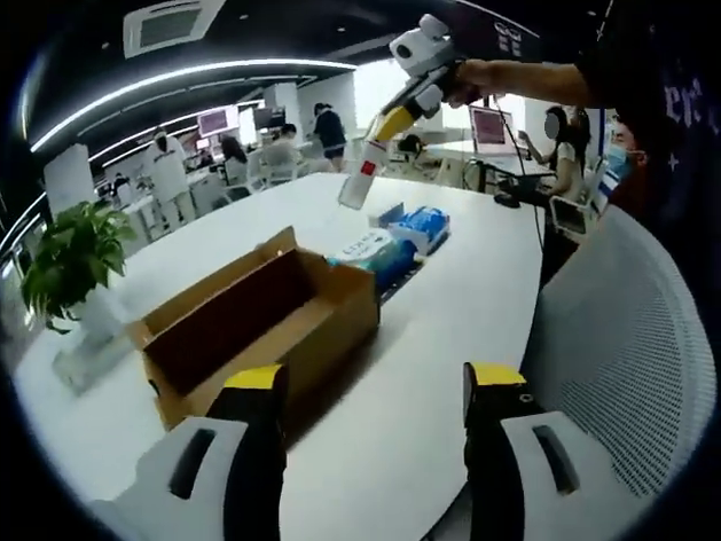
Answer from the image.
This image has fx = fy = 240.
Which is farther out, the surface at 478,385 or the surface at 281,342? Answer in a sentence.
That's the surface at 281,342.
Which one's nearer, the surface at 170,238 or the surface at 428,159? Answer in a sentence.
It looks like the surface at 170,238 is nearer.
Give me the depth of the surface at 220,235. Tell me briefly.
Depth: 27.0 inches.
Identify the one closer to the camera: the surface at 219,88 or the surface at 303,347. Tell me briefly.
The surface at 303,347, by the look of it.
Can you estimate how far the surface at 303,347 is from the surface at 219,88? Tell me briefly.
Straight line: 258.1 inches.
